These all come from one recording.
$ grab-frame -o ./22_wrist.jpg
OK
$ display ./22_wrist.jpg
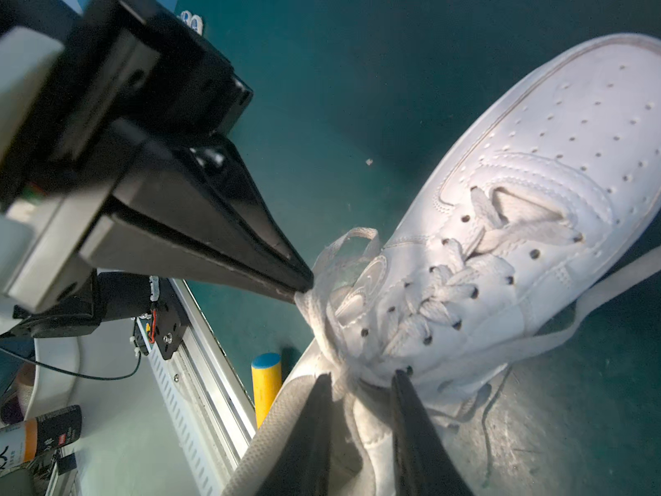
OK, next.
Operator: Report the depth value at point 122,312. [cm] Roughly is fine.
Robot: 41 centimetres
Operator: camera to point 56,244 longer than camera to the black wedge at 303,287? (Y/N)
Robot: N
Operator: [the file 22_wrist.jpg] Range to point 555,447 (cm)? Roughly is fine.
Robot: 15 centimetres
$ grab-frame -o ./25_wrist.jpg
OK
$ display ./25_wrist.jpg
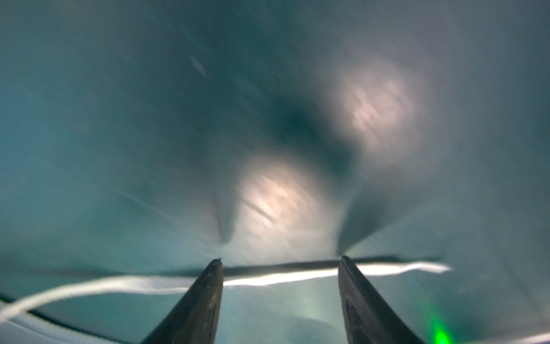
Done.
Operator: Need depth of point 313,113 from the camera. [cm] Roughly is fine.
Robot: 7 centimetres
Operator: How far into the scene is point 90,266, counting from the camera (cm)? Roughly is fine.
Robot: 13 centimetres
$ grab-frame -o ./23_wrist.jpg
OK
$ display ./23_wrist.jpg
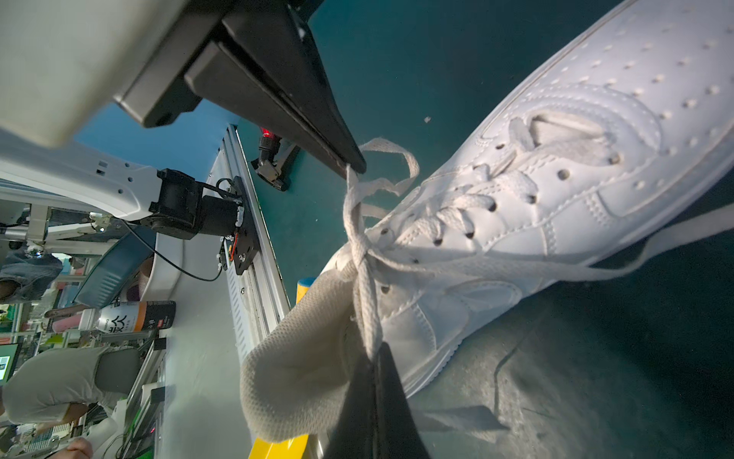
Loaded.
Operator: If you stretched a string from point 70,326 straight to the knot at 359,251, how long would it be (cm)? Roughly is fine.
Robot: 90 centimetres
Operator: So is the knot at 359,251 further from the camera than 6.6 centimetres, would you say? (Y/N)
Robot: Y
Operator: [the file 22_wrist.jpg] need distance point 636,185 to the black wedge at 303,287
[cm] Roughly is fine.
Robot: 14 centimetres
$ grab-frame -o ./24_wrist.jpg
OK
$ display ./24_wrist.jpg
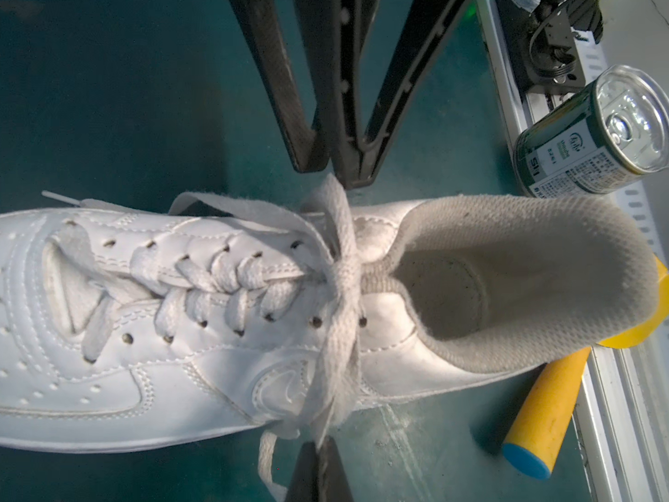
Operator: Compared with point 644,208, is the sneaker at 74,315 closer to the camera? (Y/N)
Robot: Y
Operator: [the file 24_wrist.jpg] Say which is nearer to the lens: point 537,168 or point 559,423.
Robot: Point 559,423
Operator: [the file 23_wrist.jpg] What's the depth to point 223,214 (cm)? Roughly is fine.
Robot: 44 centimetres
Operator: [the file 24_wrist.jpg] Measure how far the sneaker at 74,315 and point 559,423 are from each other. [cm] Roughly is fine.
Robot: 25 centimetres
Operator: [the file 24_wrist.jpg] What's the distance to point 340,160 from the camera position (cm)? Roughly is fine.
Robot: 11 centimetres
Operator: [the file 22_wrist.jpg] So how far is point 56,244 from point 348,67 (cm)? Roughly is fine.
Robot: 24 centimetres
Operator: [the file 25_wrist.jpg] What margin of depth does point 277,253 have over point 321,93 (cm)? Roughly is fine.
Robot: 4 centimetres
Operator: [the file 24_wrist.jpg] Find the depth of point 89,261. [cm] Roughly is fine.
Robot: 9 centimetres
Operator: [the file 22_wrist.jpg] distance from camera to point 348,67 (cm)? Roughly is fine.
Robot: 24 centimetres
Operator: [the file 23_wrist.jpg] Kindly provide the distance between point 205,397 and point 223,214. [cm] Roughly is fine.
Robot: 30 centimetres
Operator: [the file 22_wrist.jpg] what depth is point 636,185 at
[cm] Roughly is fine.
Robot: 9 centimetres
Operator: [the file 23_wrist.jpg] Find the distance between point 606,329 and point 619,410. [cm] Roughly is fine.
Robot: 3 centimetres
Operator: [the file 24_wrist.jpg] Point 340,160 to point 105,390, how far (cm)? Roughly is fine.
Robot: 11 centimetres
